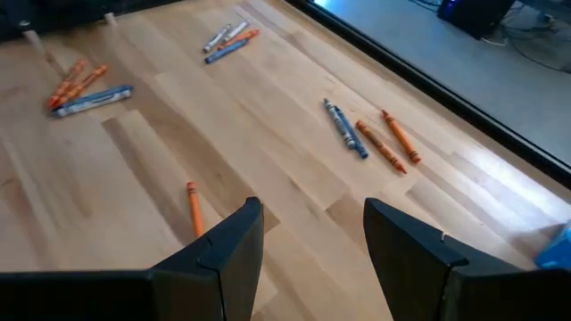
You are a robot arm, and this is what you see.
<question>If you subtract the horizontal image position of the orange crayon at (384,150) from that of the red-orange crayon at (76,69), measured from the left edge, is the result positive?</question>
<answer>no</answer>
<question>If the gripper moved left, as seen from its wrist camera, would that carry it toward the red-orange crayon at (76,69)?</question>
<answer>yes</answer>
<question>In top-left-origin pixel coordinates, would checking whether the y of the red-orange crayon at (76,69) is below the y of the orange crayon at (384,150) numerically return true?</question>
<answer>yes</answer>
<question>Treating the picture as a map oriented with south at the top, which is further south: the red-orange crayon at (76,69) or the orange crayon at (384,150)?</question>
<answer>the red-orange crayon</answer>
